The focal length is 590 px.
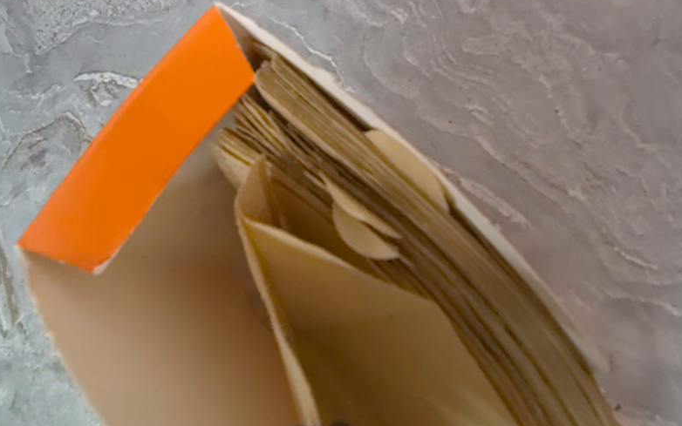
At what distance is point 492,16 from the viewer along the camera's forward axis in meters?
0.191

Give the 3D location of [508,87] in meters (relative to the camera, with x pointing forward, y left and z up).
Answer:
(0.188, -0.053, 0.039)

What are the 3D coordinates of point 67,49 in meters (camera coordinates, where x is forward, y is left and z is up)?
(0.262, 0.129, 0.073)

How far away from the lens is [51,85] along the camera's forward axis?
0.868 feet

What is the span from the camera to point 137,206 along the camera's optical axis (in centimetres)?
10.5

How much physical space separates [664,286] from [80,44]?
0.247 m

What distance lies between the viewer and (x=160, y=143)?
4.04 inches

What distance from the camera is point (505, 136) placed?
187 millimetres

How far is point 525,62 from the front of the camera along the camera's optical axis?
186 millimetres

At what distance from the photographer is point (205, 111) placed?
0.104 m

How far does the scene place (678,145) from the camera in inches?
6.68

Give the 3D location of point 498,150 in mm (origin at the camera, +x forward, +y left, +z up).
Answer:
(188, -49, 20)

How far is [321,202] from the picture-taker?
10.9cm

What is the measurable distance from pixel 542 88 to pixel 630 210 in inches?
1.67
